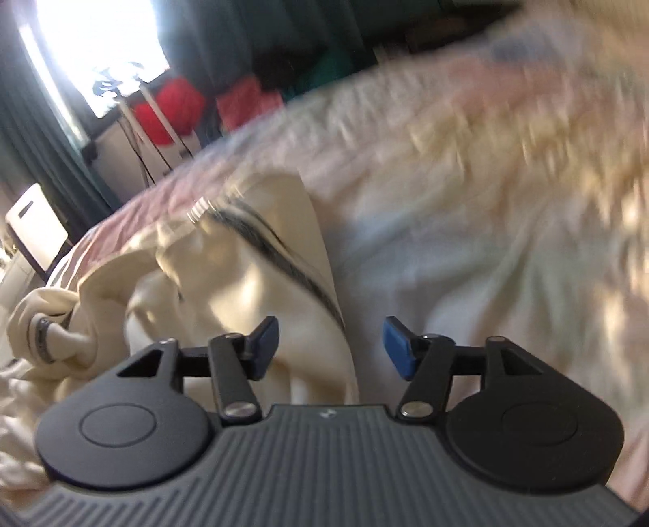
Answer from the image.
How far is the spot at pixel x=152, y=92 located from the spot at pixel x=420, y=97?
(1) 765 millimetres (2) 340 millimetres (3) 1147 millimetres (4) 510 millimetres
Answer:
3
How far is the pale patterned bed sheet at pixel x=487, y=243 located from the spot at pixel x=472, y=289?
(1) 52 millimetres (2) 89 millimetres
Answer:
1
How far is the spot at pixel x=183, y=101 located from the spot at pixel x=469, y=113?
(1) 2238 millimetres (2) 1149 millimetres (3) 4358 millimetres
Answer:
2
